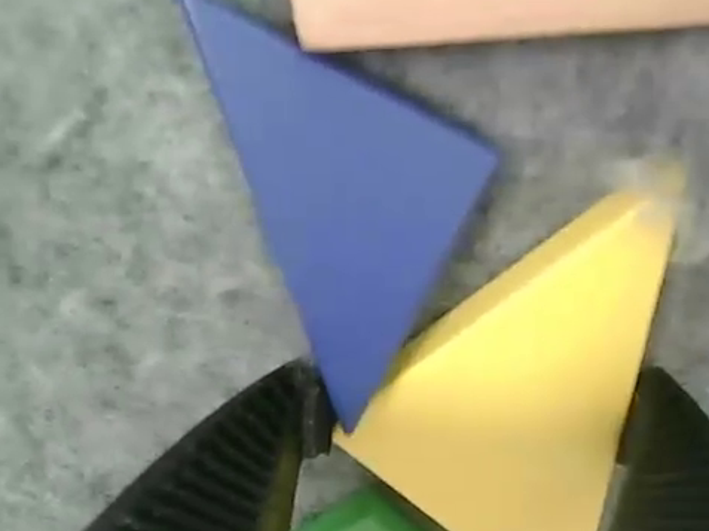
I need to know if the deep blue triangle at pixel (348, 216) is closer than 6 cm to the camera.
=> no
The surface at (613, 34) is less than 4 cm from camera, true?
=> no
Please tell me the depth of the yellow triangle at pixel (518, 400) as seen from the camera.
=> The depth is 10.6 cm.
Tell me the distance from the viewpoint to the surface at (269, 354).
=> Its depth is about 12.0 cm.
